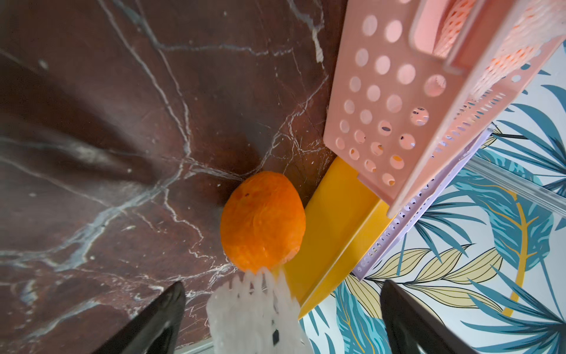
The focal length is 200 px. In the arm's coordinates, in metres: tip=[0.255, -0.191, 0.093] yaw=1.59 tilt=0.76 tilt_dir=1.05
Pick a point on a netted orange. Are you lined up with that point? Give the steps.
Netted orange: at (264, 220)
Spot straight below the gripper: (239, 228)
Error right in the image ≈ 0.013 m
Error up in the image ≈ 0.004 m
Image right, in the arm's axes = (cos(yaw), sin(yaw)) = (cos(1.59), sin(1.59)) = (-0.019, 1.000)
Image up, in the arm's axes = (-sin(yaw), cos(yaw)) = (-1.000, -0.019)
Move = error right · image right + error up · image up = 0.013 · (-0.019, 1.000) + 0.004 · (-1.000, -0.019) = (-0.004, 0.013) m
Target = tip + move = (0.255, -0.191) + (-0.004, 0.013) = (0.251, -0.178) m
Distance to move = √((-0.004)² + 0.013²) = 0.014 m
Lined up (within 0.02 m)? 0.014 < 0.02, so yes
